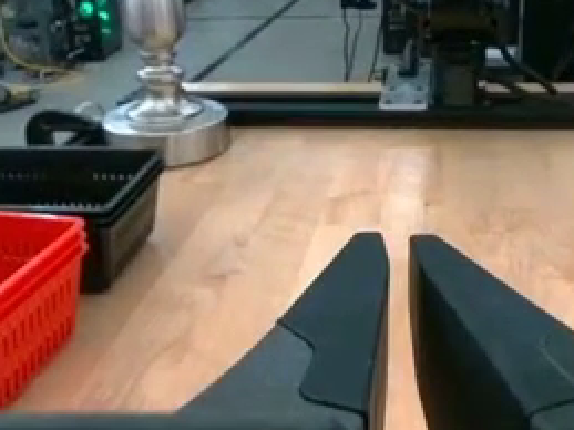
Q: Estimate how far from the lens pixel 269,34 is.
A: About 3.988 metres.
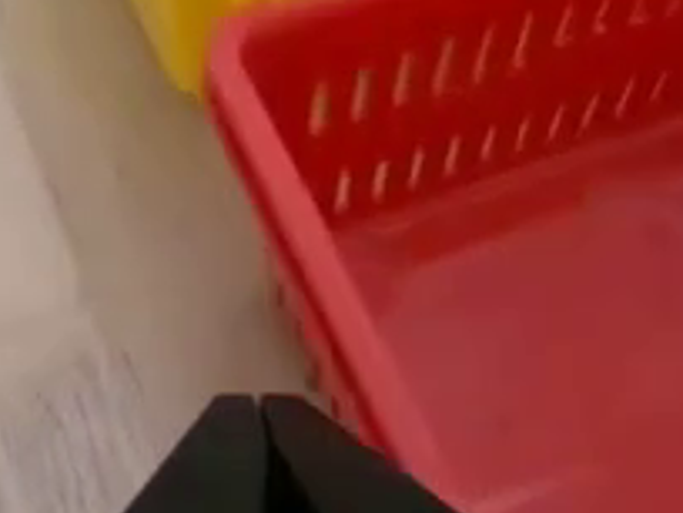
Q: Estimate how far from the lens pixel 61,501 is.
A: About 0.171 metres.
